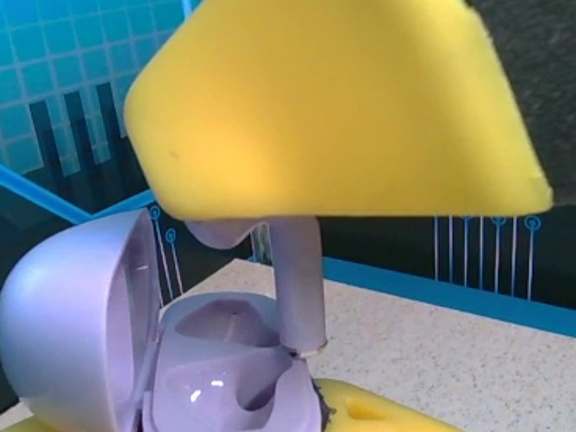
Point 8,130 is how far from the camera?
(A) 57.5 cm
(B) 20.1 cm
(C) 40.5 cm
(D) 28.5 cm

(A) 57.5 cm

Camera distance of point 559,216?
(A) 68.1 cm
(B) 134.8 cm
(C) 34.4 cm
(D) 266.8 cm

(A) 68.1 cm

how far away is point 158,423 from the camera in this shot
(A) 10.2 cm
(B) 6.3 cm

(B) 6.3 cm

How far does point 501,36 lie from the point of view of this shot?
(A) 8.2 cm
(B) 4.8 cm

(B) 4.8 cm

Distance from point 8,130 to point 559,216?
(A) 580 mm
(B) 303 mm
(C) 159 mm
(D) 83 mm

(A) 580 mm

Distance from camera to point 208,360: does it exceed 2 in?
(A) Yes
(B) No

(A) Yes

